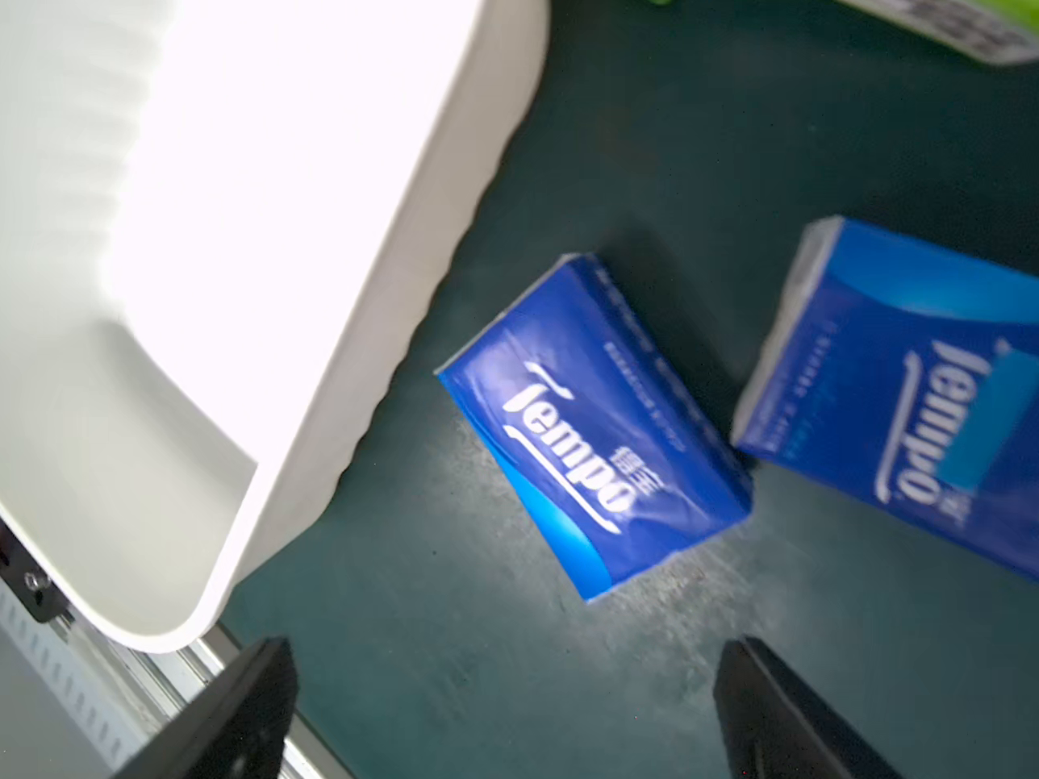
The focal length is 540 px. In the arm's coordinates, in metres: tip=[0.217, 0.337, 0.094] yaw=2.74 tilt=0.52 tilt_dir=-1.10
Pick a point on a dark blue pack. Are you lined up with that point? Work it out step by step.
Dark blue pack: pixel (594, 430)
Going straight down, the gripper lands at: (595, 540)
Gap right in the image ~ 0.000 m
Gap up in the image ~ 0.029 m
Image right, in the arm's axes = (cos(yaw), sin(yaw)) = (cos(2.74), sin(2.74)) = (-0.920, 0.391)
Image up, in the arm's axes = (-sin(yaw), cos(yaw)) = (-0.391, -0.920)
Move = gap right * image right + gap up * image up = 0.000 * (-0.920, 0.391) + 0.029 * (-0.391, -0.920) = (-0.011, -0.027) m
Target = tip + move = (0.217, 0.337) + (-0.011, -0.027) = (0.206, 0.310) m
Distance to move = sqrt((-0.011)**2 + (-0.027)**2) = 0.029 m
Lined up (within 0.02 m)? 0.029 >= 0.02, so no
